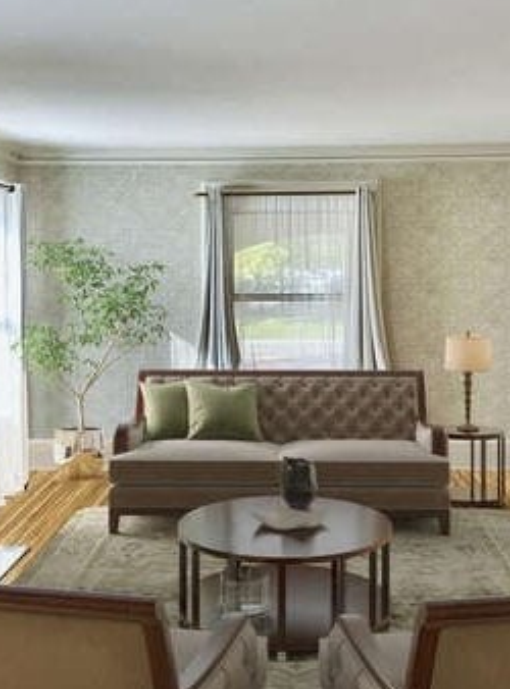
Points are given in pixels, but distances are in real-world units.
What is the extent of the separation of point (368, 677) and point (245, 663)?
1.29 ft

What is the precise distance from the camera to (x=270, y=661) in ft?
12.5

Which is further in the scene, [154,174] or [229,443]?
[154,174]

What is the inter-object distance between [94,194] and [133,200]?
0.31 m

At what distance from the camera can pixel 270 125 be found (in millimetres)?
6660

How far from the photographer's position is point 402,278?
312 inches

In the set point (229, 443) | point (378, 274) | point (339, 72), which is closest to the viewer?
point (339, 72)

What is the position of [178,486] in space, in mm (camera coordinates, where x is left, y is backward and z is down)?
(439, -5732, 813)

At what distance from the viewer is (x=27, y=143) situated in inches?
297

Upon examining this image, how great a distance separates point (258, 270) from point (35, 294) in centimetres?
178

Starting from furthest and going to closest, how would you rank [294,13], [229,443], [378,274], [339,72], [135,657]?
[378,274] → [229,443] → [339,72] → [294,13] → [135,657]

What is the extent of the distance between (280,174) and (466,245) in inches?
60.8

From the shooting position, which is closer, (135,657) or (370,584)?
(135,657)

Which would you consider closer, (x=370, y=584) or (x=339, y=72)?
(x=370, y=584)

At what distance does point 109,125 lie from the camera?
21.6ft

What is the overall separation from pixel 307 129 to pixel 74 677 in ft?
17.5

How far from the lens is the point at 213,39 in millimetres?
4272

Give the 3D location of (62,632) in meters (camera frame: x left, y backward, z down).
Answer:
(0.39, -2.02, 0.59)

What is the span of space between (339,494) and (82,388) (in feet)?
9.86

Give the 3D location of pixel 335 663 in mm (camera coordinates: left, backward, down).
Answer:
(-213, -2626, 843)

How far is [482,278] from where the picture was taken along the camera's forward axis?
7.91 m

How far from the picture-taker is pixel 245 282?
7.89 m

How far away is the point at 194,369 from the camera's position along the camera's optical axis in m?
7.18
